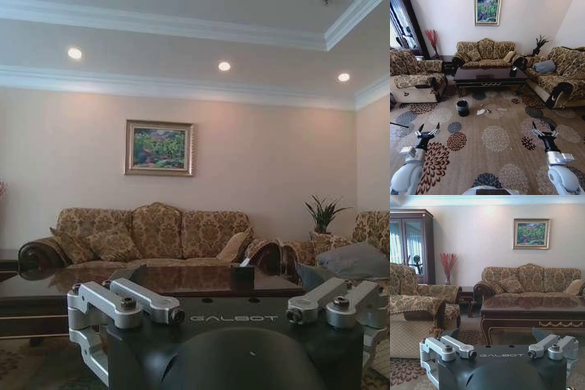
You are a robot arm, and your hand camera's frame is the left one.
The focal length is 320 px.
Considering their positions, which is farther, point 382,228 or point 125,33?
point 125,33

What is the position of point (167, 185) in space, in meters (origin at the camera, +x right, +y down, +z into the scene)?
(-0.326, -0.119, 3.736)

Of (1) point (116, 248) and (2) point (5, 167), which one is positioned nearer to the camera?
(1) point (116, 248)

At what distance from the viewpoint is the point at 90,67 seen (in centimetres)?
353.4

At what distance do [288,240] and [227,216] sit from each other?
0.857 meters

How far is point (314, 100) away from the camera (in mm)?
4060

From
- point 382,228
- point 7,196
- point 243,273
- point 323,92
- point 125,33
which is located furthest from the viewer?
point 323,92

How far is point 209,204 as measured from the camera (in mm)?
3784

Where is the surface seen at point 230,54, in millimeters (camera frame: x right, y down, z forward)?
(355, -1409, 3177)

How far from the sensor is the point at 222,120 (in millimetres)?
3876

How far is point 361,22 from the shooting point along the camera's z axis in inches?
101.40

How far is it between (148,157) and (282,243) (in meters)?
1.779

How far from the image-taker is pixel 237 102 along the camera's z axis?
3.918 metres

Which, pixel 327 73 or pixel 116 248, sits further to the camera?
pixel 327 73

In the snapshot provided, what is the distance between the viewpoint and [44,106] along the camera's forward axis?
3.605m

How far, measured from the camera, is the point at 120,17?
9.028ft

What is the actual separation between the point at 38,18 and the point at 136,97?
4.208ft

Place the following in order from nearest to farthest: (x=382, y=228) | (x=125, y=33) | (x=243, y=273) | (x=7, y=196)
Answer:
1. (x=243, y=273)
2. (x=382, y=228)
3. (x=125, y=33)
4. (x=7, y=196)

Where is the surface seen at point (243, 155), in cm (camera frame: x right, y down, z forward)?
(59.2, -48.3, 388.1)

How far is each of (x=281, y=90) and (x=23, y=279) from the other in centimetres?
345.3

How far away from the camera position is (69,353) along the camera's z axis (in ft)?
6.745

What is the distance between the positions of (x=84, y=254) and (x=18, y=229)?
108.3 centimetres

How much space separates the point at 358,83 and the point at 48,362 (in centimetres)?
413.0
